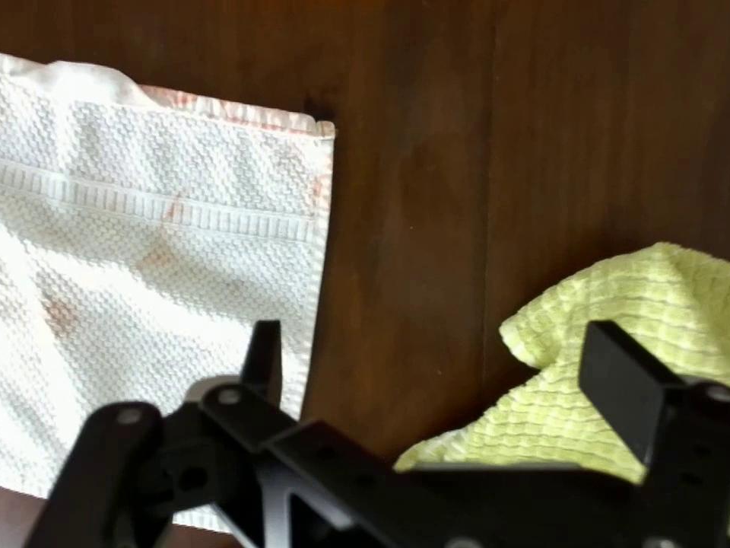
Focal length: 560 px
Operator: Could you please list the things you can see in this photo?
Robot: A white cloth, a yellow-green cloth, a dark wooden surface and the black gripper are in view.
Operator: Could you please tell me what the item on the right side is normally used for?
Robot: It looks like a cleaning cloth or towel, which is normally used for wiping or drying things.
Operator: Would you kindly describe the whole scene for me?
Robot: Two textured cloths lie on a dark brown wooden surface, a white one with some reddish-brown stains on the left and a crumpled yellow-green one on the right. The black jaws of a gripper reach in from the bottom of the view.
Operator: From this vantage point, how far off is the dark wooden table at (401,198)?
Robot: roughly 0.33 m
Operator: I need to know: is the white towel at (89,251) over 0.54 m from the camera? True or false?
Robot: false
